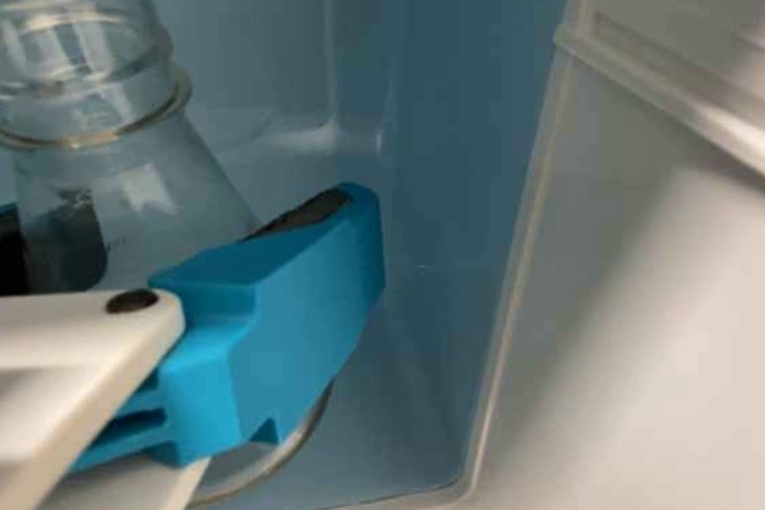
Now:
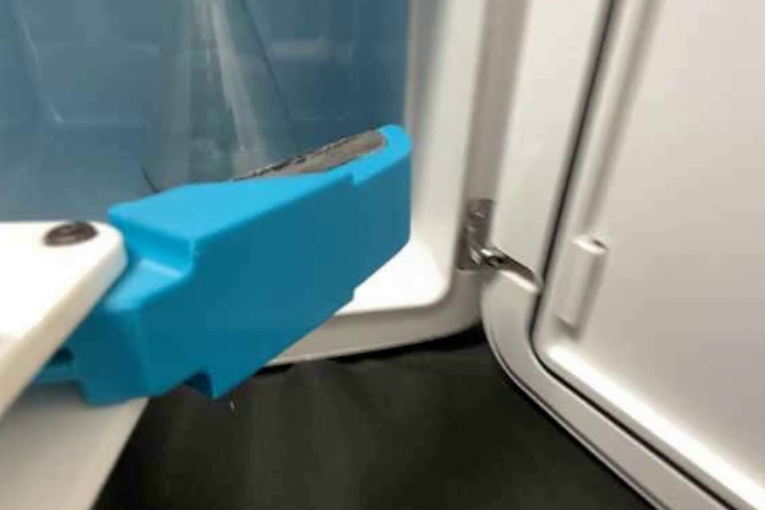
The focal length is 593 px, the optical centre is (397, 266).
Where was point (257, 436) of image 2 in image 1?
out of view
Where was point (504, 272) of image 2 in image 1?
out of view
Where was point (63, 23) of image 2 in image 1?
out of view
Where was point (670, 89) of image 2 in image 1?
out of view
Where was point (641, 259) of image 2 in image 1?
out of view
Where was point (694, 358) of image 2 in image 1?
out of view
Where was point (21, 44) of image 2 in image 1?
out of view
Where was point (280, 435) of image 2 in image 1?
out of view
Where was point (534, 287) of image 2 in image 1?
out of view
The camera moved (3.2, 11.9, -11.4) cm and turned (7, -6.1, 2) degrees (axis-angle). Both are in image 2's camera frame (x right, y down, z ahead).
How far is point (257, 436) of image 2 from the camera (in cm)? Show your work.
In image 1: out of view, so can't triangulate
Estimated depth ≈ 23.7 cm
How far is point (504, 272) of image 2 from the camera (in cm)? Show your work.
In image 1: out of view, so can't triangulate
Estimated depth ≈ 24.0 cm
